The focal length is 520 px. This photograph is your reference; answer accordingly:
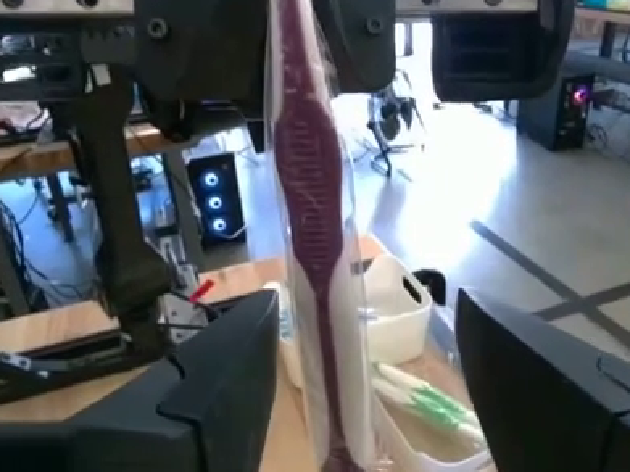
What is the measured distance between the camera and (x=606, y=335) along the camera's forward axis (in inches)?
73.08

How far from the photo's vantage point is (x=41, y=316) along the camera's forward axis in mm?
807

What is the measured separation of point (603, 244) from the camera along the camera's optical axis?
2.389 meters

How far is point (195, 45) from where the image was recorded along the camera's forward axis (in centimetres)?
13.6

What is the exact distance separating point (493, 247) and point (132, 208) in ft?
6.966

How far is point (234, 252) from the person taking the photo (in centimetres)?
248.8

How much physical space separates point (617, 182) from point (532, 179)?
0.460 m

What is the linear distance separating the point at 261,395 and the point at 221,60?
8.8 centimetres

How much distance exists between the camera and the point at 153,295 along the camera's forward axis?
2.152 feet

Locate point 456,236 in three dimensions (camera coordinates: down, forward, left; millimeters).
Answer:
(-2, 2555, -695)

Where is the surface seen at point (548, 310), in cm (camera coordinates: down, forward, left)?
(28.5, 200.8, -90.4)

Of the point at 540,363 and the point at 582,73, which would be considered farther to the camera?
the point at 582,73

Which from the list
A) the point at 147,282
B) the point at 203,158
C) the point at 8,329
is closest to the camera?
the point at 147,282

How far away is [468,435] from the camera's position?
0.534 metres

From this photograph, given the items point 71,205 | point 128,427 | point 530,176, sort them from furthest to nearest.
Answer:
1. point 530,176
2. point 71,205
3. point 128,427

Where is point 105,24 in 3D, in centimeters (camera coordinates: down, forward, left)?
(-6.2, 15.5, 6.2)

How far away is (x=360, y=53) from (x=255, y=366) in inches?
3.68

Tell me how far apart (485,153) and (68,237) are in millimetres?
2551

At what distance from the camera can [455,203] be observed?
2855 mm

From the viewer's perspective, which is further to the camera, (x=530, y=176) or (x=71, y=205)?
(x=530, y=176)

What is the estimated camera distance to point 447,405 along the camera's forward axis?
55.3cm

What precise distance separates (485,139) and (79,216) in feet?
8.758
